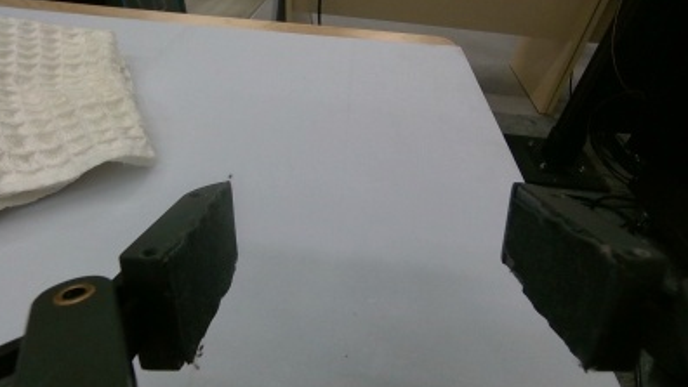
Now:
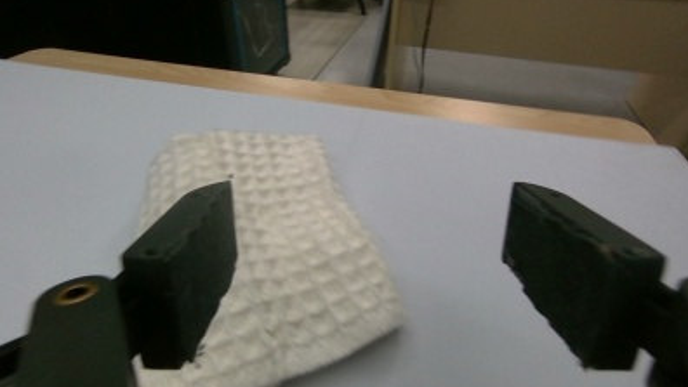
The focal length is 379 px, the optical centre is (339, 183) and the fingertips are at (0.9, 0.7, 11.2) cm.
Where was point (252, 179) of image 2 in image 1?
[14, 54]
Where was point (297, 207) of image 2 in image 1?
[66, 80]
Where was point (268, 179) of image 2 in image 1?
[36, 56]
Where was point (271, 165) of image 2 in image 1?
[45, 47]
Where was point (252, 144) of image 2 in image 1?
[26, 29]
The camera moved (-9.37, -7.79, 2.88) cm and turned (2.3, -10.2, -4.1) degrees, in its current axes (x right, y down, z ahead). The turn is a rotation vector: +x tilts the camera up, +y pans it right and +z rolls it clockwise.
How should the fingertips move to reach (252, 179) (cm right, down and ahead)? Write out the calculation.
Match in image 1: (14, 54)
Lens distortion: small
With the camera's turn undone = (14, 54) rotated by (-2.3, 10.2, 4.1) degrees = (127, 67)
Disparity in x = 127 − 252 = -125 px
Pixels from centre = 127 − 339 = -212 px
Depth = (focal length × move right − pixels from centre × move ahead) ÷ disparity = (379 × (-9.37) − (-212) × 2.88) ÷ (-125) = (-3551.23 − (-610.56)) ÷ (-125) = -2940.67 ÷ (-125) = 23.5 cm
Right of the camera = (x − centre x) × depth ÷ focal length = (252 − 339) × 23.5 ÷ 379 = -5.4 cm
Down from the camera = (y − centre y) × depth ÷ focal length = (179 − 183) × 23.5 ÷ 379 = -0.2 cm
Offset = (right, down, depth) − fingertips = (-5.4, -0.2, 23.5) − (0.9, 0.7, 11.2) = (-6.3, -0.9, 12.3) cm
Between the fingers? no
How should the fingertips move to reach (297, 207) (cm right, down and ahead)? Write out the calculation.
Match in image 1: (66, 80)
Lens distortion: small
With the camera's turn undone = (66, 80) rotated by (-2.3, 10.2, 4.1) degrees = (166, 91)
Disparity in x = 166 − 297 = -131 px
Pixels from centre = 166 − 339 = -173 px
Depth = (focal length × move right − pixels from centre × move ahead) ÷ disparity = (379 × (-9.37) − (-173) × 2.88) ÷ (-131) = (-3551.23 − (-498.24)) ÷ (-131) = -3052.99 ÷ (-131) = 23.3 cm
Right of the camera = (x − centre x) × depth ÷ focal length = (297 − 339) × 23.3 ÷ 379 = -2.6 cm
Down from the camera = (y − centre y) × depth ÷ focal length = (207 − 183) × 23.3 ÷ 379 = 1.5 cm
Offset = (right, down, depth) − fingertips = (-2.6, 1.5, 23.3) − (0.9, 0.7, 11.2) = (-3.5, 0.8, 12.1) cm
Between the fingers? no
